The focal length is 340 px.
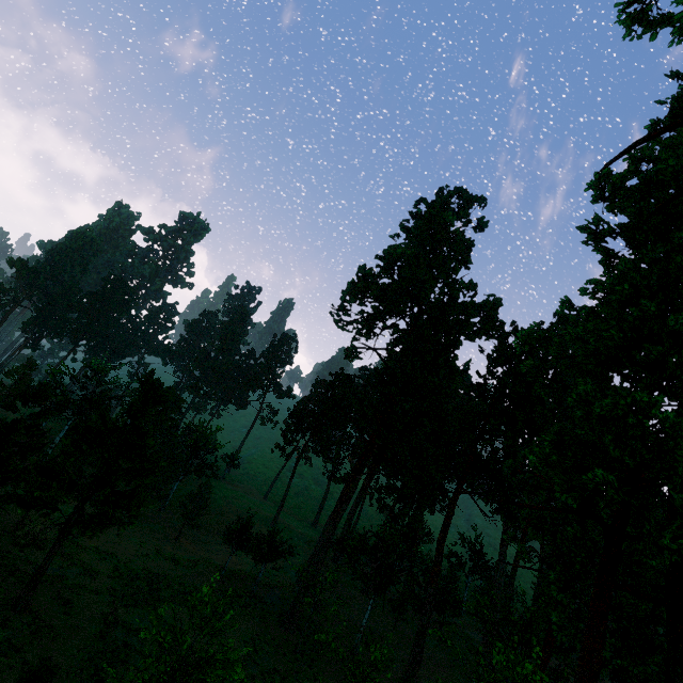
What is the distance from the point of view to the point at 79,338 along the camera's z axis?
66.2 m

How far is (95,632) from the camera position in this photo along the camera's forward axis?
15.7m

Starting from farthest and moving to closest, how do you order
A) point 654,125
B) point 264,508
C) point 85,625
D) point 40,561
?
point 264,508 > point 40,561 > point 654,125 > point 85,625

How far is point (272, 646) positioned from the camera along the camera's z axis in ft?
71.9

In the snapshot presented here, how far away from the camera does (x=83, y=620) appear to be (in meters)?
16.2

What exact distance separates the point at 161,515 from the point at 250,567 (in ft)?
49.1

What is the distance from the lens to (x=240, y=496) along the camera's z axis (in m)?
54.4

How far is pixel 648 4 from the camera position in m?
11.7

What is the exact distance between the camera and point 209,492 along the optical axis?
123 feet

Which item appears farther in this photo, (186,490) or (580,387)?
(186,490)

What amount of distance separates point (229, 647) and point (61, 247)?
88.0 m

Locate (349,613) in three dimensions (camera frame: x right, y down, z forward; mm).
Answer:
(761, 25823, 32469)

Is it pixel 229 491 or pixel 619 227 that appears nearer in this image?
pixel 619 227

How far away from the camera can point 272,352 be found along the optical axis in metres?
70.1

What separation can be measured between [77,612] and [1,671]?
175 inches

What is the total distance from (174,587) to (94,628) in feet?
33.9

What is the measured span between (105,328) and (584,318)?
3215 inches

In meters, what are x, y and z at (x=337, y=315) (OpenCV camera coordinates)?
(-0.47, -3.26, 42.56)

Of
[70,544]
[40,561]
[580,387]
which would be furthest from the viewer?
[70,544]

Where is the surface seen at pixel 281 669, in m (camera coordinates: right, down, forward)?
(-3.56, 19.35, 20.14)

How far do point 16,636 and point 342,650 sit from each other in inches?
521

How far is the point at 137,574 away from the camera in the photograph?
24406mm
